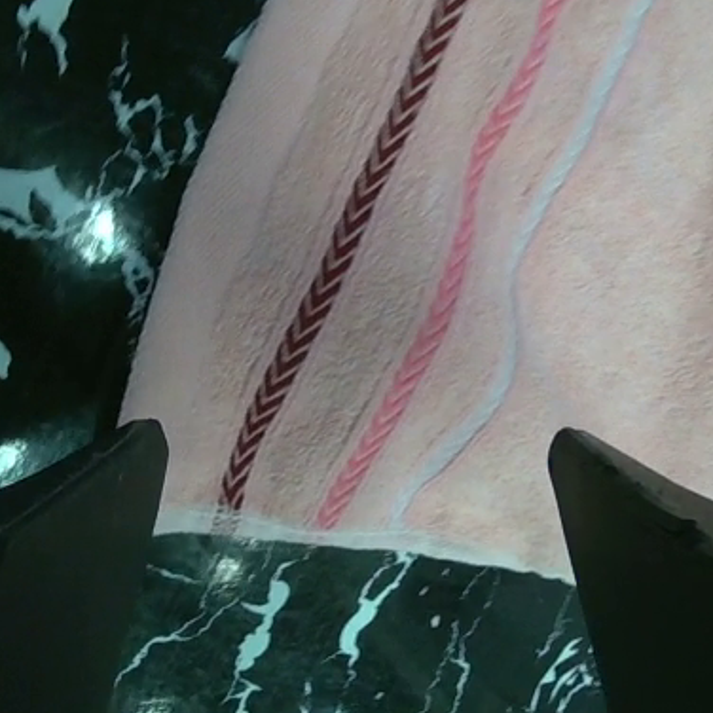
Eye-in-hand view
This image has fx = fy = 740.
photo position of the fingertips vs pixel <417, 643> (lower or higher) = higher
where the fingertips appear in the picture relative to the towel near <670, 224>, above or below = below
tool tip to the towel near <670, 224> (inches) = 5.7
